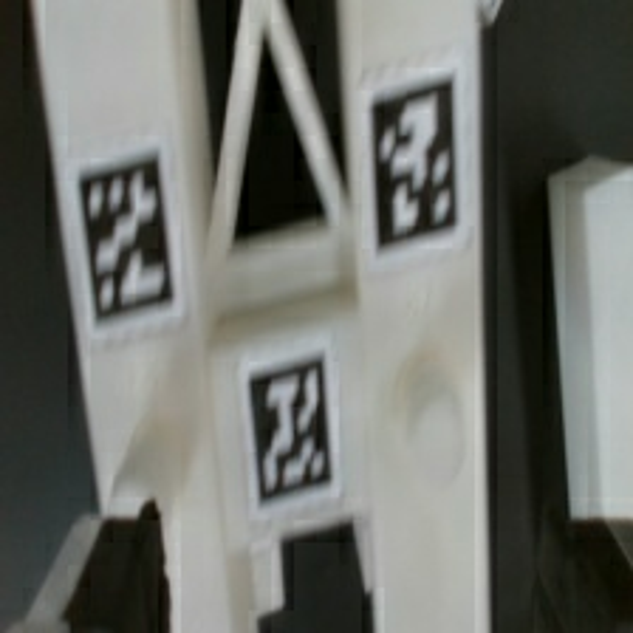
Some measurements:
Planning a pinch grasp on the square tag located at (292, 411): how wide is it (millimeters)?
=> approx. 22 millimeters
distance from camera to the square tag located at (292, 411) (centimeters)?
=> approx. 11.5 centimeters
